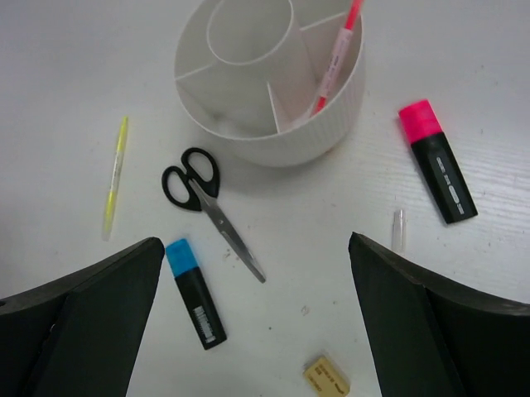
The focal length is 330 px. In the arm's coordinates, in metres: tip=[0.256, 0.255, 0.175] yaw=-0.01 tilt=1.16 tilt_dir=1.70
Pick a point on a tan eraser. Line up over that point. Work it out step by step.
Tan eraser: at (325, 378)
Going straight down, the gripper lands at: (316, 264)
Error right in the picture ≈ 0.004 m
Error up in the picture ≈ -0.091 m
Picture right, in the arm's axes = (cos(yaw), sin(yaw)) = (cos(-0.01), sin(-0.01)) = (1.000, -0.010)
Picture up, in the arm's axes = (-sin(yaw), cos(yaw)) = (0.010, 1.000)
Move = error right * picture right + error up * picture up = 0.004 * (1.000, -0.010) + (-0.091) * (0.010, 1.000) = (0.003, -0.091) m
Goal = tip + move = (0.256, 0.255) + (0.003, -0.091) = (0.259, 0.164) m
Length of the move = sqrt(0.003^2 + (-0.091)^2) = 0.091 m
Lined up already (within 0.02 m)? 0.091 >= 0.02, so no
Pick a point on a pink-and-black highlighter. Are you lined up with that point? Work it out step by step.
Pink-and-black highlighter: at (438, 162)
Going straight down, the gripper lands at: (316, 264)
Error right in the picture ≈ 0.106 m
Error up in the picture ≈ 0.075 m
Picture right, in the arm's axes = (cos(yaw), sin(yaw)) = (cos(-0.01), sin(-0.01)) = (1.000, -0.010)
Picture up, in the arm's axes = (-sin(yaw), cos(yaw)) = (0.010, 1.000)
Move = error right * picture right + error up * picture up = 0.106 * (1.000, -0.010) + 0.075 * (0.010, 1.000) = (0.107, 0.074) m
Goal = tip + move = (0.256, 0.255) + (0.107, 0.074) = (0.363, 0.329) m
Length of the move = sqrt(0.107^2 + 0.074^2) = 0.130 m
Lined up (within 0.02 m)? 0.130 >= 0.02, so no
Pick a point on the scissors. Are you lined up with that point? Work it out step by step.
Scissors: at (204, 204)
Going straight down, the gripper lands at: (316, 264)
Error right in the picture ≈ -0.108 m
Error up in the picture ≈ 0.062 m
Picture right, in the arm's axes = (cos(yaw), sin(yaw)) = (cos(-0.01), sin(-0.01)) = (1.000, -0.010)
Picture up, in the arm's axes = (-sin(yaw), cos(yaw)) = (0.010, 1.000)
Move = error right * picture right + error up * picture up = -0.108 * (1.000, -0.010) + 0.062 * (0.010, 1.000) = (-0.107, 0.063) m
Goal = tip + move = (0.256, 0.255) + (-0.107, 0.063) = (0.149, 0.318) m
Length of the move = sqrt((-0.107)^2 + 0.063^2) = 0.124 m
Lined up (within 0.02 m)? 0.124 >= 0.02, so no
